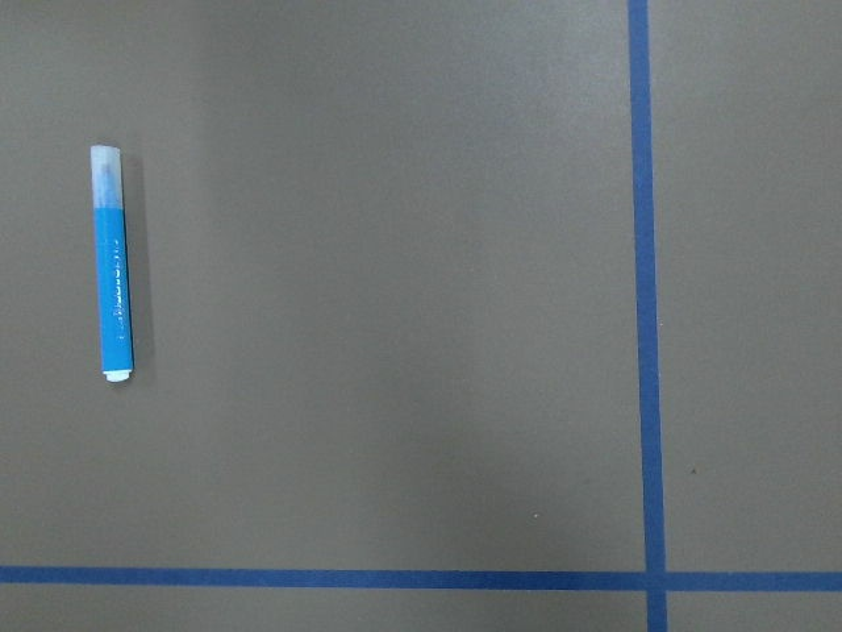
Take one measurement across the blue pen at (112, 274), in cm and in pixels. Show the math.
Physical size ≈ 13.4 cm
Endpoints: (105, 146), (118, 381)
Size in the image = √((118 − 105)² + (381 − 146)²) = 235 px
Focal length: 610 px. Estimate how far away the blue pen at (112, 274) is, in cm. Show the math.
Distance from the camera = focal length × physical size ÷ size in the image = 610 × 13.4 ÷ 235 = 34.8 cm
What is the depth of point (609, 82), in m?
0.324
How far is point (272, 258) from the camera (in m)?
0.344
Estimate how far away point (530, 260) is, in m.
0.328
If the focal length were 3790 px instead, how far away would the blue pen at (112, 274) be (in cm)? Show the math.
Distance from the camera = focal length × physical size ÷ size in the image = 3790 × 13.4 ÷ 235 = 216.1 cm
